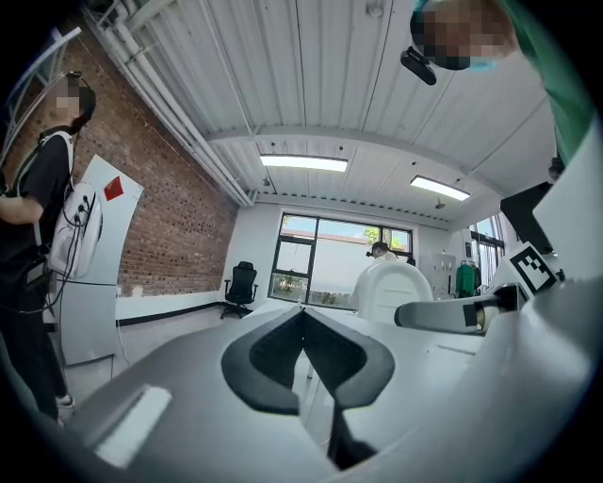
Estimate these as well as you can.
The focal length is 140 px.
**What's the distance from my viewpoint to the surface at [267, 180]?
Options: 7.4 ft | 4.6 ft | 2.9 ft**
7.4 ft

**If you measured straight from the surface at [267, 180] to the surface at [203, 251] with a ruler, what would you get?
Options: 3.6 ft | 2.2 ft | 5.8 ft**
5.8 ft

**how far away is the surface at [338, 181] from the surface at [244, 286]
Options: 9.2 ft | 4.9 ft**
9.2 ft

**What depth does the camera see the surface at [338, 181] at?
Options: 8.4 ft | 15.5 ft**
8.4 ft

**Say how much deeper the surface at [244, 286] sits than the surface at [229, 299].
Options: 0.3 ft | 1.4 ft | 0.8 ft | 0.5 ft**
1.4 ft

